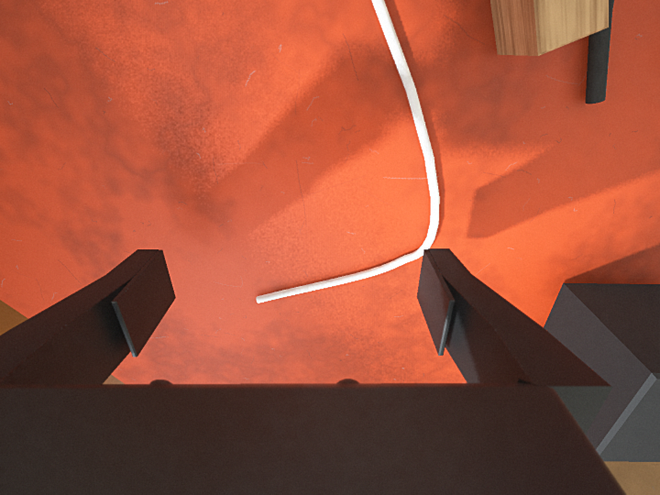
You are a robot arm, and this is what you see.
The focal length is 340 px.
The camera is separated from the cube at pixel (621,357) by 12.7 cm.
Point (215,34) appears at a camera distance of 11.1 cm.
The actual distance between the cube at pixel (621,357) and point (519,86) is close to 10.7 cm.
From where the picture was taken, point (245,291) is about 16.5 cm away.
In camera coordinates, point (454,70) has a depth of 11.6 cm.
The depth of point (397,170) is 13.4 cm.
